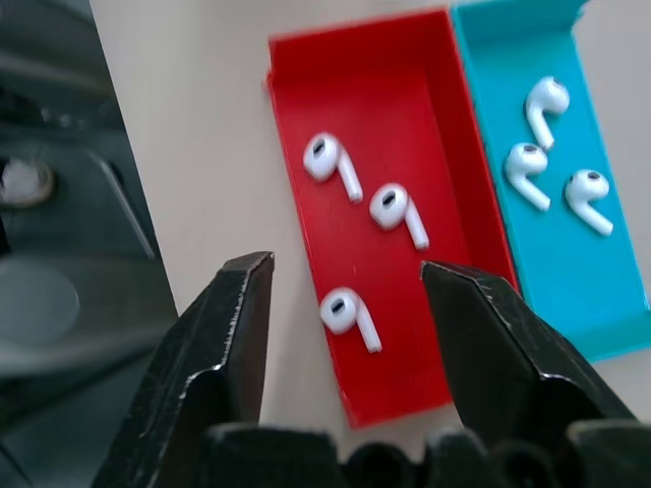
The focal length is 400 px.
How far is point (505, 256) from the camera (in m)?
0.16
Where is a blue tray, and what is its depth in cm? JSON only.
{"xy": [580, 275], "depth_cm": 18.5}
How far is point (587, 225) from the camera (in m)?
0.19
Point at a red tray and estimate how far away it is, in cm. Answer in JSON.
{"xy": [380, 85], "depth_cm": 18.9}
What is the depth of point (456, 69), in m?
0.16
